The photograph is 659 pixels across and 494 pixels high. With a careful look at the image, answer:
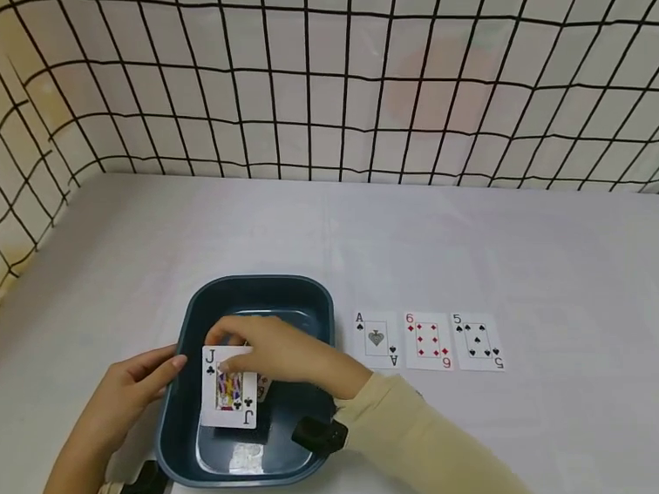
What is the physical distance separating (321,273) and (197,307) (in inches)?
7.27

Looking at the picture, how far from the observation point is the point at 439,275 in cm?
58.7

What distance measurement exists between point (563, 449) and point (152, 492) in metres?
0.409

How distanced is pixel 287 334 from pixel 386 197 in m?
0.392

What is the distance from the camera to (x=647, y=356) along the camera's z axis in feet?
1.637

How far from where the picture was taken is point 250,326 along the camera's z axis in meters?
0.393

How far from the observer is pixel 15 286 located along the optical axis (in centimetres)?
55.5

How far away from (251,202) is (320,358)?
38.9 centimetres

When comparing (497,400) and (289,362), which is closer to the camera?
(289,362)

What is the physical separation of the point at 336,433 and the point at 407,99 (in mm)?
491

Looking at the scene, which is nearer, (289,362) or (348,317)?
(289,362)

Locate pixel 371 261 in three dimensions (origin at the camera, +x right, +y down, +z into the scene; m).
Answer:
(0.060, 0.024, 0.606)

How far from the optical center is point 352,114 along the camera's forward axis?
0.628m

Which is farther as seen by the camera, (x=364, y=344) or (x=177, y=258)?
(x=177, y=258)

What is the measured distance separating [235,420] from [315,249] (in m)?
0.291

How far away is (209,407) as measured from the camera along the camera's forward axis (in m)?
0.413

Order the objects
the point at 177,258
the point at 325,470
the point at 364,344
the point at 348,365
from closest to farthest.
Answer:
1. the point at 348,365
2. the point at 325,470
3. the point at 364,344
4. the point at 177,258

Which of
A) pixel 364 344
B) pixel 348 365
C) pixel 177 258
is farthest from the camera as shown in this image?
pixel 177 258

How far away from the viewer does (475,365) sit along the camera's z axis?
0.496 meters

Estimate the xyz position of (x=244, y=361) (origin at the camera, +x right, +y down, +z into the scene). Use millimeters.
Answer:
(-79, 118, 385)

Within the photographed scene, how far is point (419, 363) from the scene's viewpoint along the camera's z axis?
0.497m

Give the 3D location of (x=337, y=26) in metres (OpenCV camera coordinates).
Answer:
(0.010, -0.307, 0.538)

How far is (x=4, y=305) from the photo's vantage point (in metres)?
0.534
